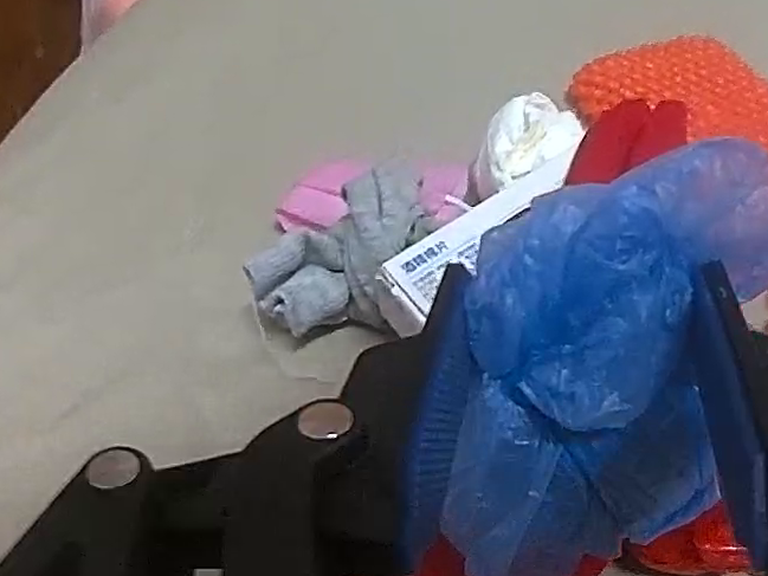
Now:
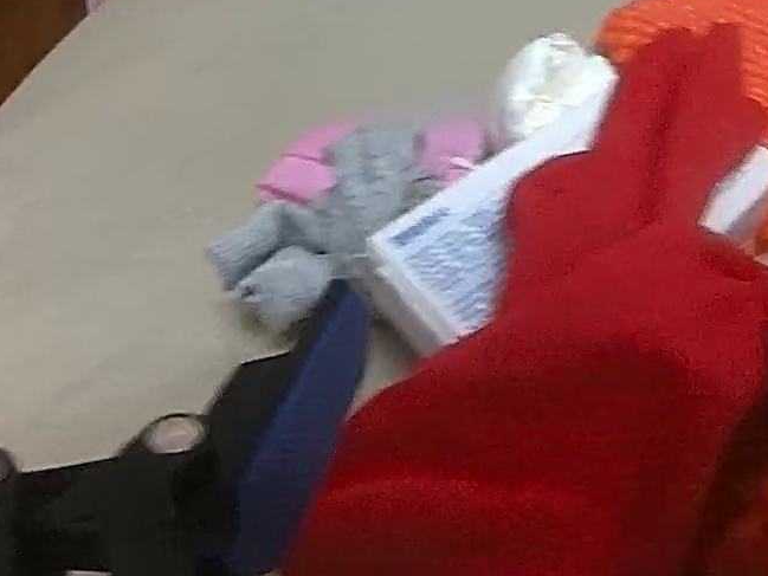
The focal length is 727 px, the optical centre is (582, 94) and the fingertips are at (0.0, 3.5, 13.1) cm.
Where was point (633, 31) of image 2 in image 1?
[601, 86]
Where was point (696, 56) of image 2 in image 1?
[647, 126]
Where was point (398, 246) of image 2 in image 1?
[406, 272]
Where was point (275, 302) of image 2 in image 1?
[298, 311]
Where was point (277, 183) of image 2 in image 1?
[294, 210]
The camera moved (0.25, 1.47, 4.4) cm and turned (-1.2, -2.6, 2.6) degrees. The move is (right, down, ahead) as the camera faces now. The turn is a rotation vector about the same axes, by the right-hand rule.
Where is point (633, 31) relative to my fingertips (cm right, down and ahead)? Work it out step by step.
In image 1: (601, 86)
Lens distortion: small
Corrected for the turn = (601, 86) rotated by (1.2, 2.6, -2.6) degrees = (633, 69)
Parallax in y = 69 - 31 = 38 px
Pixels from centre = 69 - 94 = -25 px
Depth = (focal length · move down - pixels from centre · move ahead) / parallax = (727 · 1.47 - (-25) · 4.4) / 38 = (1068.69 - (-110)) / 38 = 1178.69 / 38 = 31.0 cm
Right of the camera = (x - centre x) · depth / focal length = (633 - 582) · 31.0 / 727 = 2.2 cm
Down from the camera = (y - centre y) · depth / focal length = (31 - 94) · 31.0 / 727 = -2.7 cm
From the fingertips = (right, down, depth) - fingertips = (2.2, -2.7, 31.0) - (0.0, 3.5, 13.1) = (2.2, -6.2, 17.9) cm
If I closed now, would that point be between the fingertips? no
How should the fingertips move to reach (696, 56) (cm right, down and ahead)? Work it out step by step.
In image 1: (647, 126)
Lens distortion: small
Corrected for the turn = (647, 126) rotated by (1.2, 2.6, -2.6) degrees = (681, 107)
Parallax in y = 107 - 56 = 51 px
Pixels from centre = 107 - 94 = 13 px
Depth = (focal length · move down - pixels from centre · move ahead) / parallax = (727 · 1.47 - 13 · 4.4) / 51 = (1068.69 - 57.2) / 51 = 1011.49 / 51 = 19.8 cm
Right of the camera = (x - centre x) · depth / focal length = (696 - 582) · 19.8 / 727 = 3.1 cm
Down from the camera = (y - centre y) · depth / focal length = (56 - 94) · 19.8 / 727 = -1.0 cm
From the fingertips = (right, down, depth) - fingertips = (3.1, -1.0, 19.8) - (0.0, 3.5, 13.1) = (3.1, -4.5, 6.7) cm
If I closed now, would that point be between the fingertips? no
